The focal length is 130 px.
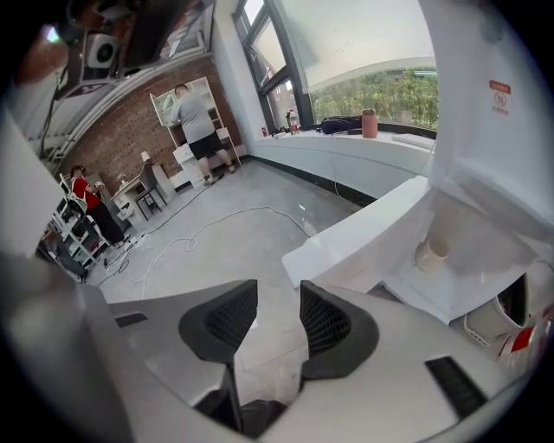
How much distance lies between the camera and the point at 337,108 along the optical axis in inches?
33.20

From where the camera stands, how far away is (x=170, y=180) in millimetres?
2446

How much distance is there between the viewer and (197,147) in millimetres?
1675

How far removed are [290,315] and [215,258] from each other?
0.529 meters

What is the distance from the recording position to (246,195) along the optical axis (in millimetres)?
1263

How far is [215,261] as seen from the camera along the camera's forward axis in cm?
70.2

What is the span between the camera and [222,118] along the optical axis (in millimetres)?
2258

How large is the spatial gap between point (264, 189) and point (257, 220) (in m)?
0.442

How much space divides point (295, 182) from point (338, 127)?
58.8cm

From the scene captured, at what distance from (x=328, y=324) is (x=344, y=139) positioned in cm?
77.5

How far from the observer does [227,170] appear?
2.349 meters

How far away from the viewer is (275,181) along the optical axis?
4.334ft

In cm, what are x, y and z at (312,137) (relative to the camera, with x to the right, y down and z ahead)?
(23.0, -55.5, 78.9)

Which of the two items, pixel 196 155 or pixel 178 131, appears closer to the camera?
pixel 196 155

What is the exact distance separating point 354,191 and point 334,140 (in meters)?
0.317

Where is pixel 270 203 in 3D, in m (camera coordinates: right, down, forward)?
(-0.058, -0.120, 1.011)

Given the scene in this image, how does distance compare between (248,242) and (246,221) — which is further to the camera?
(246,221)

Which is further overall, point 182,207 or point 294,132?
point 182,207

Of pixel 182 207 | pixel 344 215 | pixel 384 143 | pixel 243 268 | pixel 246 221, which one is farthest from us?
pixel 182 207

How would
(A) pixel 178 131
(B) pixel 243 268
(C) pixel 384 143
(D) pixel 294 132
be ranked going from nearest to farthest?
(C) pixel 384 143 → (B) pixel 243 268 → (D) pixel 294 132 → (A) pixel 178 131

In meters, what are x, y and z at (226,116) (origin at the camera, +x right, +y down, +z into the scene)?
(-1.101, -2.196, 2.275)

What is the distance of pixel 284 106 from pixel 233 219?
158.1 centimetres

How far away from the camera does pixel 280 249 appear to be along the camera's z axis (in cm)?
65.7
